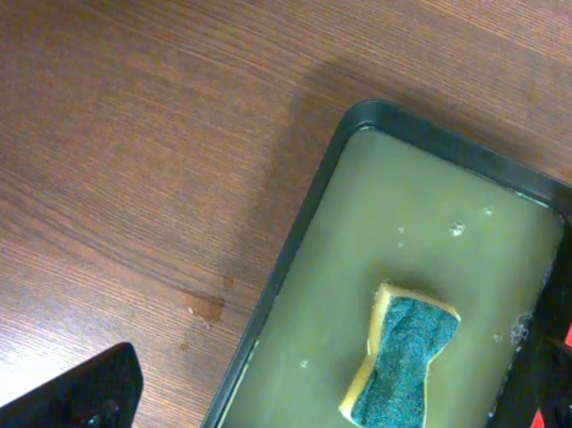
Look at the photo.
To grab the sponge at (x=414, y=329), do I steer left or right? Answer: Right
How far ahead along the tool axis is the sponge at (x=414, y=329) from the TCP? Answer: About 0.130 metres
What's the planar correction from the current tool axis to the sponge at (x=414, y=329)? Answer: Right by 0.048 metres; down by 0.103 metres
